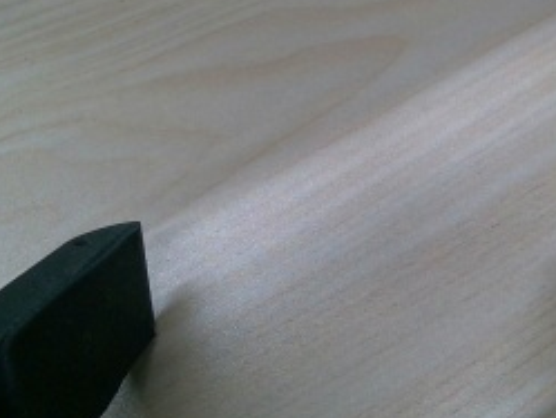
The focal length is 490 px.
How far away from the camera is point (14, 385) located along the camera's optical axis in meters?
0.067

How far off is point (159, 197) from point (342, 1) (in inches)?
4.27

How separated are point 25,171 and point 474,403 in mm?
157

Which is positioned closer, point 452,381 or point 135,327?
point 135,327

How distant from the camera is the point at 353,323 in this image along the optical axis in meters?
0.134

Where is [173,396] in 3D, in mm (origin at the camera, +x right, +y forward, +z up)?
(-27, 131, -49)

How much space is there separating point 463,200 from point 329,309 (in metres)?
0.055

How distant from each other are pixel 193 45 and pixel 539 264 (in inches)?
5.74

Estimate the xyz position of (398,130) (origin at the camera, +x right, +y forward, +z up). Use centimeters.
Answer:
(4.2, 16.3, 2.7)

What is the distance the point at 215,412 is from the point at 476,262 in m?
0.084

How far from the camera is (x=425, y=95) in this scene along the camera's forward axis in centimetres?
16.9

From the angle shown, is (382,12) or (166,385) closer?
(166,385)

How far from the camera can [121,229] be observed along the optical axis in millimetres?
95

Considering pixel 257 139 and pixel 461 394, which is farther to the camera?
pixel 257 139

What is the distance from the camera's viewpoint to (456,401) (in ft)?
0.396

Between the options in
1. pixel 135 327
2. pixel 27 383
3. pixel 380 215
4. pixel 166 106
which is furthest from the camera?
pixel 166 106

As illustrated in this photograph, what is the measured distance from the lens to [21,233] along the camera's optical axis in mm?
160

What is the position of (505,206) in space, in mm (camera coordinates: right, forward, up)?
(72, 146, 1)

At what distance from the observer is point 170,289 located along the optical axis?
14.6cm

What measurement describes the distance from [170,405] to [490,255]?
9.9 cm

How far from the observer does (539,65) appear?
6.69 inches

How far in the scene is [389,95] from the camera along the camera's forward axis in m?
0.171

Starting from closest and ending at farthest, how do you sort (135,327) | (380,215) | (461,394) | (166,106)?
(135,327) → (461,394) → (380,215) → (166,106)
